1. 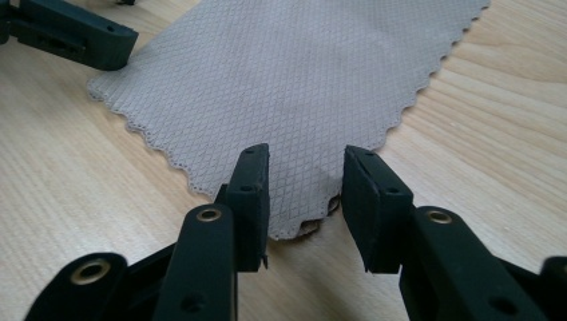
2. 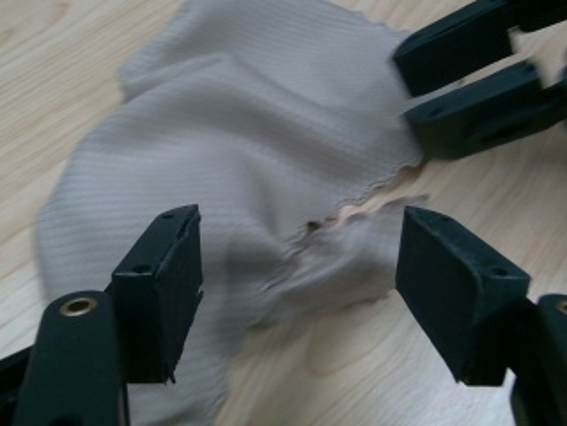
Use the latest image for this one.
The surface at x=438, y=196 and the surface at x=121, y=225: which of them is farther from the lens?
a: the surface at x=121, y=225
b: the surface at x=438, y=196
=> b
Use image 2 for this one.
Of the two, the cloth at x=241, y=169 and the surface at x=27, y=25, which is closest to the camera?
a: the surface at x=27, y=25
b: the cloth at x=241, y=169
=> b
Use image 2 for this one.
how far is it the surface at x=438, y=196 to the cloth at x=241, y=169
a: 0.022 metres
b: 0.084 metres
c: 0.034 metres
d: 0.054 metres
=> b
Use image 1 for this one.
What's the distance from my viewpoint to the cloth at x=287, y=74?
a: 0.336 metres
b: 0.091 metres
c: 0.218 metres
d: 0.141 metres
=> d
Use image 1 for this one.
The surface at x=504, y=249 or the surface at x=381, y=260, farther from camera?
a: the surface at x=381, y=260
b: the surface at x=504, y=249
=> b
